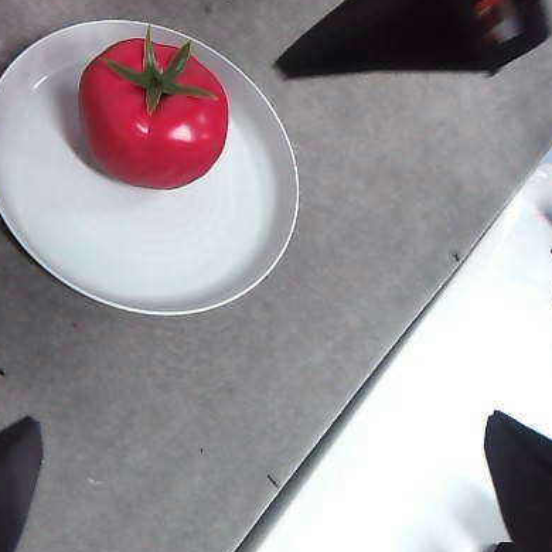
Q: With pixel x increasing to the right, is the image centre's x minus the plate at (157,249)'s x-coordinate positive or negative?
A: Positive
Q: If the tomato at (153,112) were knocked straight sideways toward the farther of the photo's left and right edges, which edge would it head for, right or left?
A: Right
